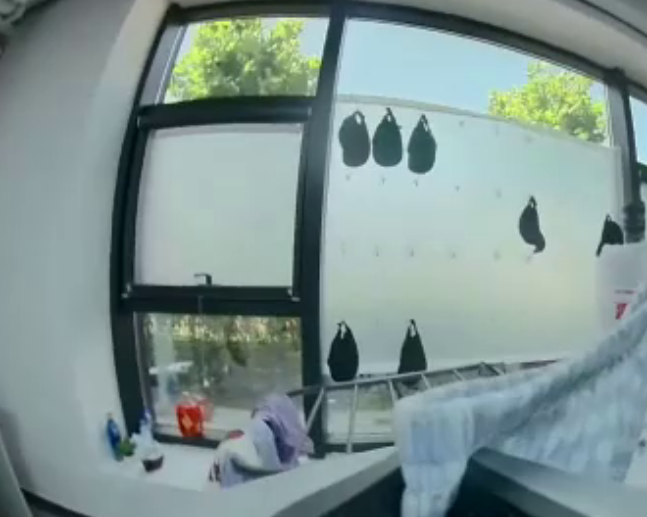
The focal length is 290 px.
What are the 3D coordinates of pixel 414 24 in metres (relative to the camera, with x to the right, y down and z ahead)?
(0.385, -1.268, 1.360)

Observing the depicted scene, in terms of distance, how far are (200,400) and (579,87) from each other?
2.71m

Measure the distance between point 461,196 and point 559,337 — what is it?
2.950 ft

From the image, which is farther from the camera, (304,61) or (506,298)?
(304,61)

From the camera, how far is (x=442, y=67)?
1341 mm

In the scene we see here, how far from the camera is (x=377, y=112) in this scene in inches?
52.52

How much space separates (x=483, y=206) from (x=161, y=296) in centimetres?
149.9

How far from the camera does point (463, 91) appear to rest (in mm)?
1316

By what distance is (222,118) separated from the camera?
4.471 ft

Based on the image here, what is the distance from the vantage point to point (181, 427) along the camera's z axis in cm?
128.7

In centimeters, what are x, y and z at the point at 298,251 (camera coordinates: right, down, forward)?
(-9.8, -2.8, 123.8)

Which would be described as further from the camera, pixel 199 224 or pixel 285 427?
pixel 199 224

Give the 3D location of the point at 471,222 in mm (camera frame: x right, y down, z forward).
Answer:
(662, -184, 1250)

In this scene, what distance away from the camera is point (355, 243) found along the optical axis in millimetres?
1307

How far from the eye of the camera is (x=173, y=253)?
4.503 ft

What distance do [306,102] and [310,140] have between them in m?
0.19

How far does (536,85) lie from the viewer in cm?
127.8

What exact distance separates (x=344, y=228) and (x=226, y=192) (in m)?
0.54

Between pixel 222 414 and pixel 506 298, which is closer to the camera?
pixel 506 298

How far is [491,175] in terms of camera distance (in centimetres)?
125.4

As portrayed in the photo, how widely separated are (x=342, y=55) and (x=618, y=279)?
60.25 inches
